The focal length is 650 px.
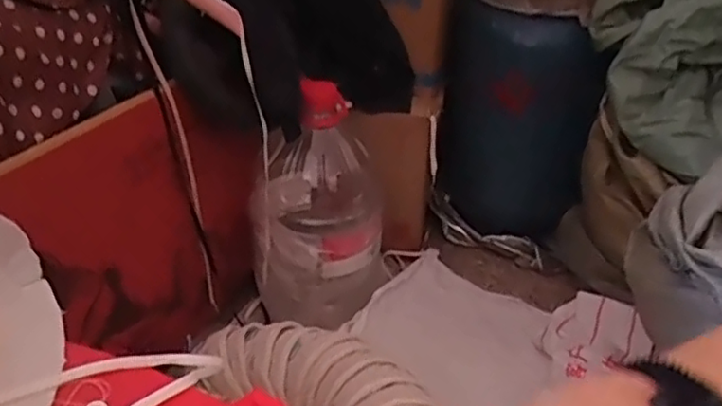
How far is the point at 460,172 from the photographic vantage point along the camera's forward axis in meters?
1.435

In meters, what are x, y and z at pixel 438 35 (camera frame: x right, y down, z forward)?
(0.138, -0.298, 1.157)

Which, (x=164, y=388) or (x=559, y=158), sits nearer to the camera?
(x=164, y=388)

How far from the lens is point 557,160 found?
1345mm

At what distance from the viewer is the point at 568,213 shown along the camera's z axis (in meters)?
1.420

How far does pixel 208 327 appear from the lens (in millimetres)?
1102

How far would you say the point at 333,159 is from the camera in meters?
1.051

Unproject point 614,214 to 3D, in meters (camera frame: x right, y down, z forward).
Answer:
(0.454, 0.021, 1.162)

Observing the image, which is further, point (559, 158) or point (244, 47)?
point (559, 158)

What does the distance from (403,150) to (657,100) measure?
428mm

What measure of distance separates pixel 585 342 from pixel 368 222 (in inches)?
16.79

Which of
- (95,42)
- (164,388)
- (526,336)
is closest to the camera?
(164,388)

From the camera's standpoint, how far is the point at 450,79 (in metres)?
1.272

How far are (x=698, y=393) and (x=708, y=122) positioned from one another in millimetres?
958

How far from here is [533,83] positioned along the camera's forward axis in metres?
1.219

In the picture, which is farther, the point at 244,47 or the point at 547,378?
the point at 547,378

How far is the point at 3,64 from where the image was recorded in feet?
2.116

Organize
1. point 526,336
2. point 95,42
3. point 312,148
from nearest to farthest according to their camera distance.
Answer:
point 95,42, point 312,148, point 526,336

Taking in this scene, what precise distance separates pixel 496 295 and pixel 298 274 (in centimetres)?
43.3

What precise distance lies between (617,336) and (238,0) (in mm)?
827

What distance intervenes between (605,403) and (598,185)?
0.979 metres

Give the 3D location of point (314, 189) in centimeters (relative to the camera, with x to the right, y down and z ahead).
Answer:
(-7.8, -2.3, 108.1)

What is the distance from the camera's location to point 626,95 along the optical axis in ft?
3.379
